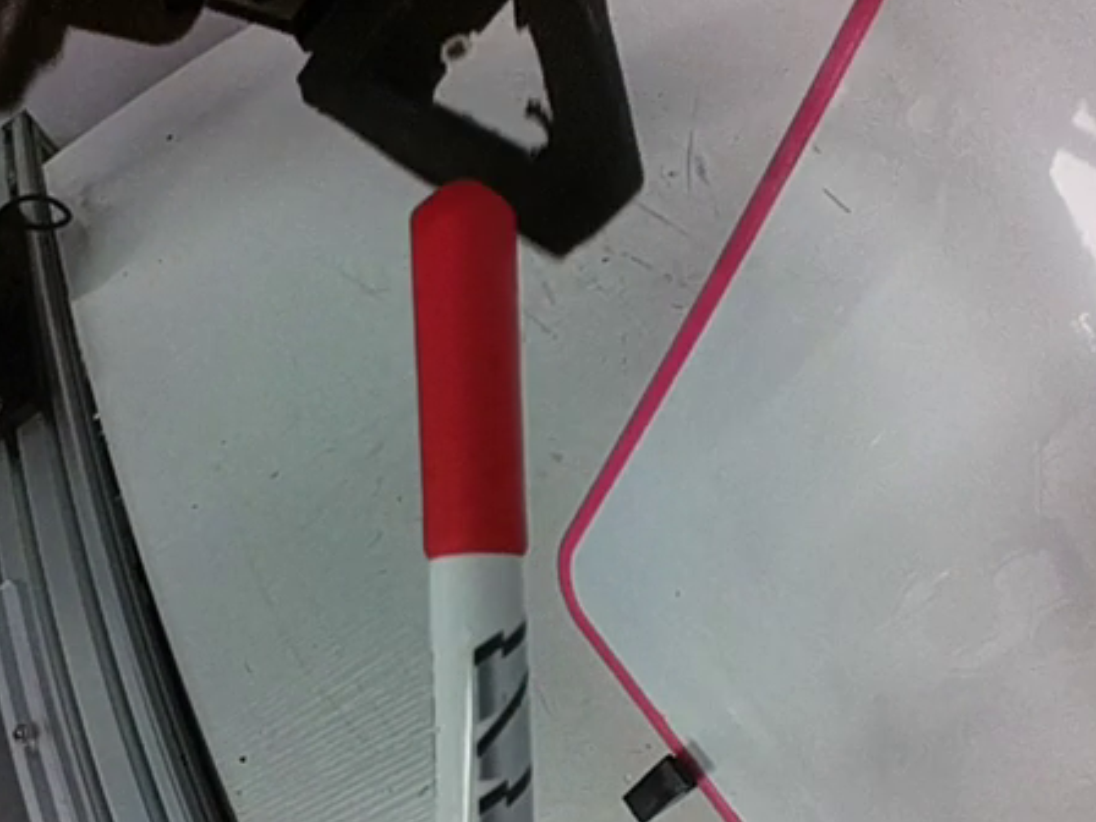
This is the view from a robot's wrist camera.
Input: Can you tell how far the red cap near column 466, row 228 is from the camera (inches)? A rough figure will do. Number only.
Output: 3
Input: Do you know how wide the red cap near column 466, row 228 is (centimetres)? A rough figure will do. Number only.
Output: 1
